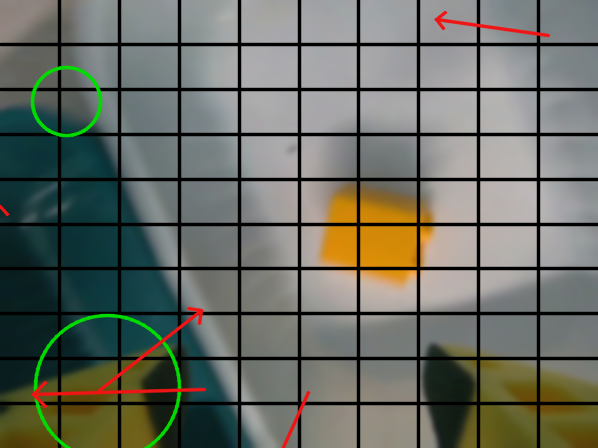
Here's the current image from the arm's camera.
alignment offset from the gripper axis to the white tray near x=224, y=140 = left by 4.1 centimetres, then up by 2.9 centimetres
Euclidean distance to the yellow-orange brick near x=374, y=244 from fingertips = 7.3 centimetres
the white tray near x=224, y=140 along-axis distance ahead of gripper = 12.0 centimetres
